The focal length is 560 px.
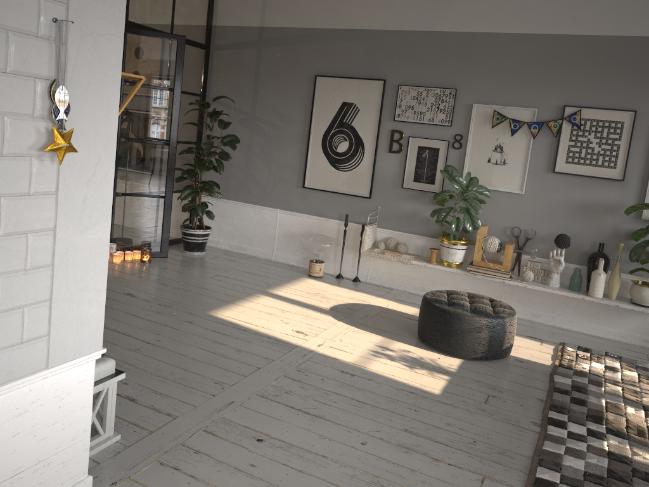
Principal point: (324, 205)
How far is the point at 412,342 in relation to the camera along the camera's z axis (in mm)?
4291

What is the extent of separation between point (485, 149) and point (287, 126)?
2.20m

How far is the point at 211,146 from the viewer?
593 cm

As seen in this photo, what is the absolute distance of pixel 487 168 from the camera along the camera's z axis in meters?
5.35

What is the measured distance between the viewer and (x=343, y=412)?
10.1ft

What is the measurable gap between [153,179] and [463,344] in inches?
138

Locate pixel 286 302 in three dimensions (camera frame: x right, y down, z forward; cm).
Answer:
(-33, 86, 493)

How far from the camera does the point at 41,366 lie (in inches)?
73.7

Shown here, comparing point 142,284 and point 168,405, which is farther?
point 142,284

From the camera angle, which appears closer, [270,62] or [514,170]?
[514,170]

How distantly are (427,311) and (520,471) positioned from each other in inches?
63.3

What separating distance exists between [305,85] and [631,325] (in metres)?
3.96

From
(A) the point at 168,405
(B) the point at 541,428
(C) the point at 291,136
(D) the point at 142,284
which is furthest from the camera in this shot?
(C) the point at 291,136

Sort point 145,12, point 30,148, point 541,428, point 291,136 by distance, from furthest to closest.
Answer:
point 291,136, point 145,12, point 541,428, point 30,148

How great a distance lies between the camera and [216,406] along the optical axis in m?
2.97

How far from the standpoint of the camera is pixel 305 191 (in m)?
6.25

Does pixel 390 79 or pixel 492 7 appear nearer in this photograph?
pixel 492 7

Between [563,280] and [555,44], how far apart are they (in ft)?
7.02

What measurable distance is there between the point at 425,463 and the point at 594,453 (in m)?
0.95

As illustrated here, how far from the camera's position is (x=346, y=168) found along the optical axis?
600 cm

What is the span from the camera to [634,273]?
4.88 meters

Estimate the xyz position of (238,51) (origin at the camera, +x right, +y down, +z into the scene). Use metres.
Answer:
(-1.00, -1.79, 6.53)

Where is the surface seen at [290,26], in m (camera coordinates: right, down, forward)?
(-0.38, -1.98, 6.21)
